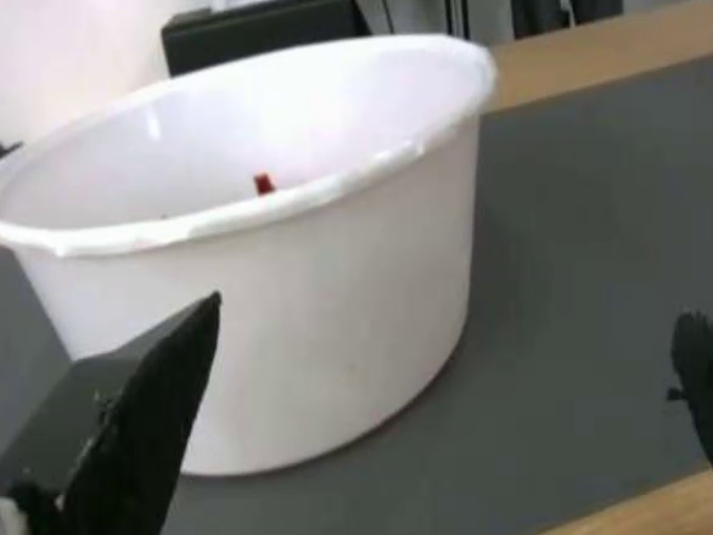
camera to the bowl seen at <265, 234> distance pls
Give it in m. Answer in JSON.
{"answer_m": 0.183}
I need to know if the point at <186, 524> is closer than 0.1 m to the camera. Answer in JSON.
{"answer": false}
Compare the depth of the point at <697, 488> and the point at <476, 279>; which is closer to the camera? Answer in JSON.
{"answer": "point at <697, 488>"}
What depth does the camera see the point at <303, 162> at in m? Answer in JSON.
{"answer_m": 0.377}
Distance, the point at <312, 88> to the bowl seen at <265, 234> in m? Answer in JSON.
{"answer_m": 0.203}
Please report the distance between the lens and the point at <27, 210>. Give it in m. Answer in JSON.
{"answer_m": 0.274}
